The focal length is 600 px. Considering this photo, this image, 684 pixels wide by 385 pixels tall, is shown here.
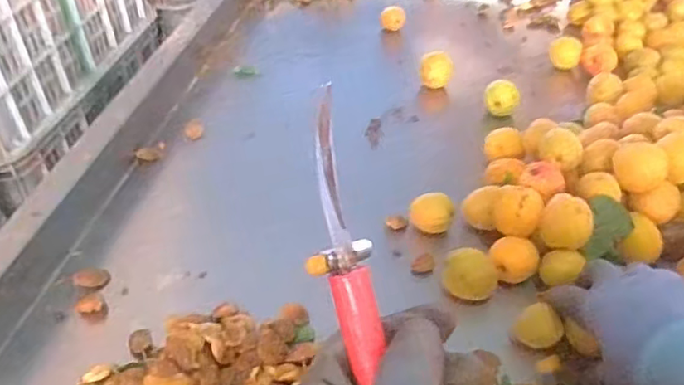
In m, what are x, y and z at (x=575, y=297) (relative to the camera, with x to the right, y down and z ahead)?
(0.165, 0.074, 0.410)

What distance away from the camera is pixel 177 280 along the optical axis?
20.46 inches

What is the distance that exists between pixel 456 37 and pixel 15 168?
0.636 meters

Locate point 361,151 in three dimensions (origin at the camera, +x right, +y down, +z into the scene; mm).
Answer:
(23, -45, 678)

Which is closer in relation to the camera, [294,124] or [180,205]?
[180,205]

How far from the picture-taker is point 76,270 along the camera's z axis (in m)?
0.522

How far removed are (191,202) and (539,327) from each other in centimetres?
36.3

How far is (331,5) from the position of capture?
93.4 cm

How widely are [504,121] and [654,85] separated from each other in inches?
7.21

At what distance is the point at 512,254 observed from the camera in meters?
0.501

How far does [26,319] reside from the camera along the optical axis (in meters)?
0.476

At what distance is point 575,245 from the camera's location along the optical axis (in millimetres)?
484

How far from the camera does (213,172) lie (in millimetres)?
658

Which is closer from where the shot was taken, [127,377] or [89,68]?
[127,377]

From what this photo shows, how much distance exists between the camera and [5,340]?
0.461 m

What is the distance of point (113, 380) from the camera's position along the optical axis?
0.419 m

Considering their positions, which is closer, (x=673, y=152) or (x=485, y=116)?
(x=673, y=152)

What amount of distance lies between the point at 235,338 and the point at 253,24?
21.96 inches

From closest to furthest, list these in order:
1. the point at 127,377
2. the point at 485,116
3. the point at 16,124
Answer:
the point at 127,377 < the point at 485,116 < the point at 16,124

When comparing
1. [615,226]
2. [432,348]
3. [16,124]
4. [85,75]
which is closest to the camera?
[432,348]

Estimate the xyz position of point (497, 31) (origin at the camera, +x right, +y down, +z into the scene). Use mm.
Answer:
(226, -233, 877)

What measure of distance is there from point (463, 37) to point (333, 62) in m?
0.194

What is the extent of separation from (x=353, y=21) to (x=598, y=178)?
49.3cm
